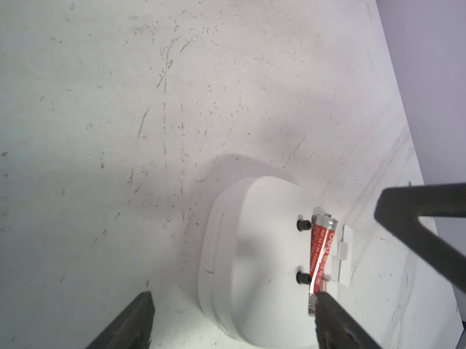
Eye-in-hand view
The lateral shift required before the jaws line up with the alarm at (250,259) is 0.7 cm right.
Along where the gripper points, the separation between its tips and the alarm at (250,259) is 2.2 cm.
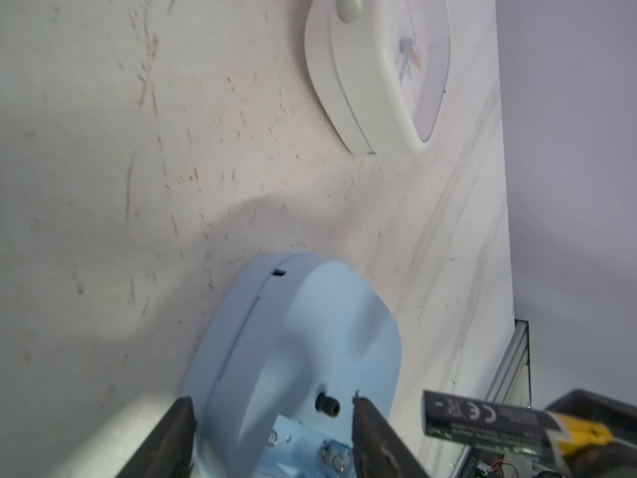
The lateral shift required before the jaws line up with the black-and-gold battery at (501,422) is 7.1 cm right.
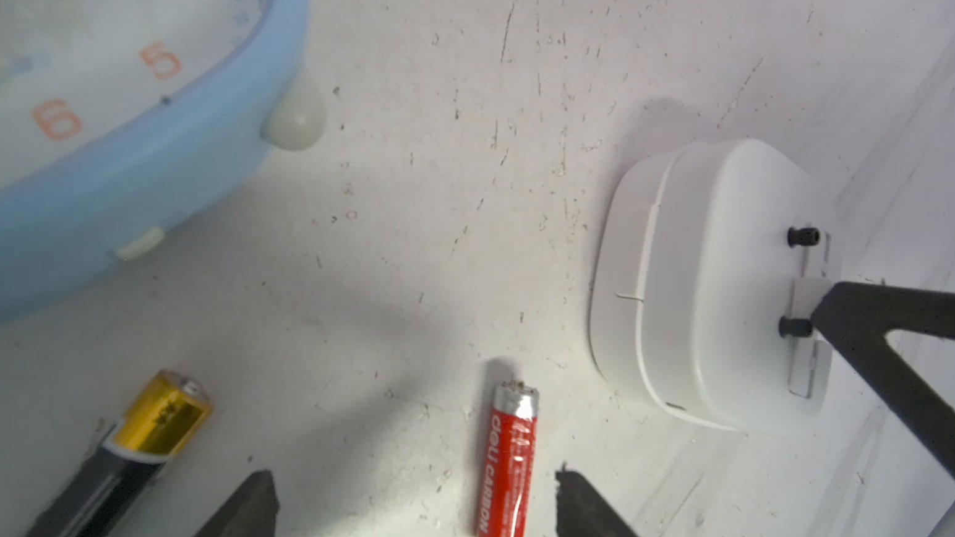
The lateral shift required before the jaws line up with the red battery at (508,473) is 2.7 cm right.
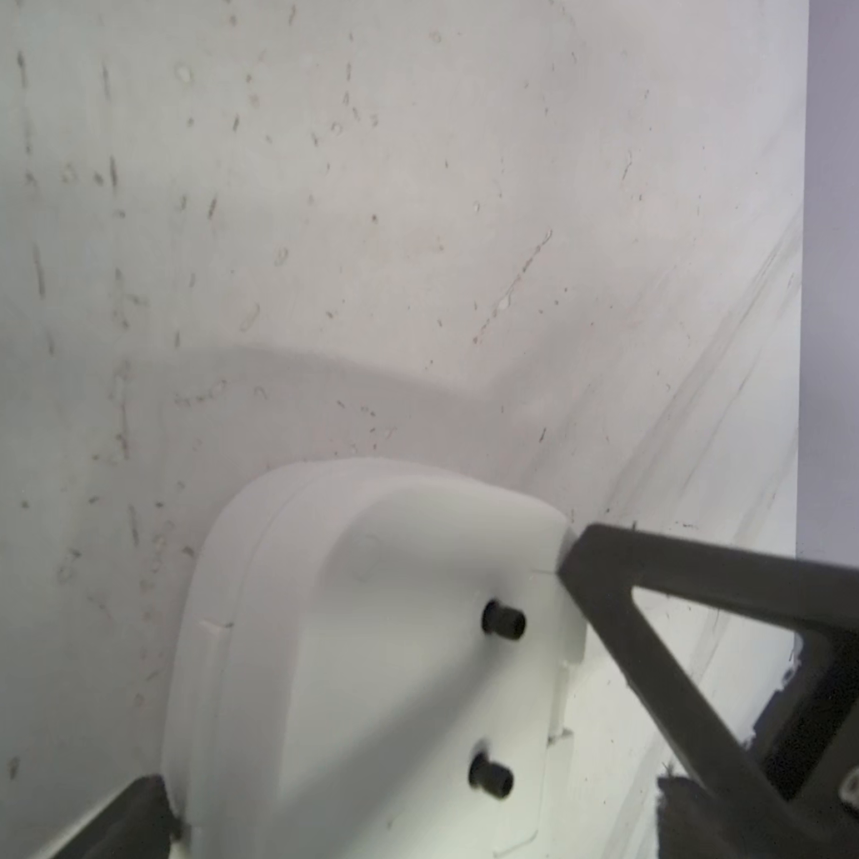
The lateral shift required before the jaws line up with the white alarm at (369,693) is 0.9 cm left.
